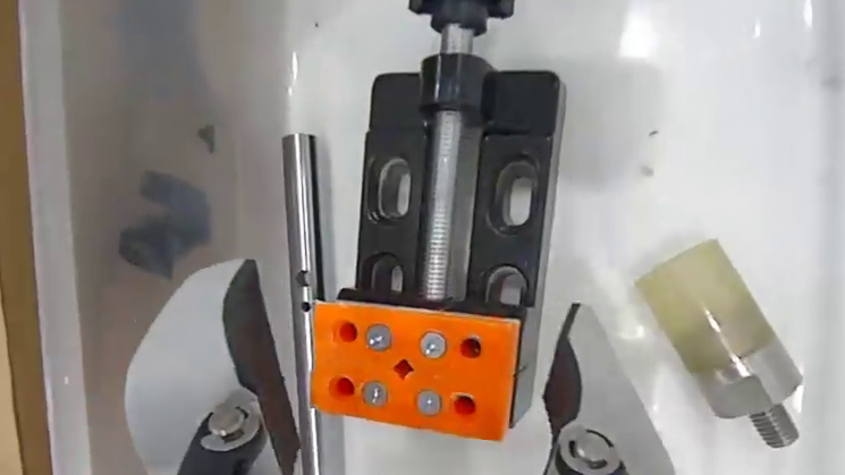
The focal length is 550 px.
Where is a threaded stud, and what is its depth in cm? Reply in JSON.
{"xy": [724, 340], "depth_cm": 14.5}
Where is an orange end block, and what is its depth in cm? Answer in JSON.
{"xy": [404, 370], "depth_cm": 14.8}
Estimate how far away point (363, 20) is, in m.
0.19
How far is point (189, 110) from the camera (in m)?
0.16
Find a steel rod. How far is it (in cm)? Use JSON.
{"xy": [304, 213], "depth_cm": 19.3}
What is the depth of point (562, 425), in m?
0.10
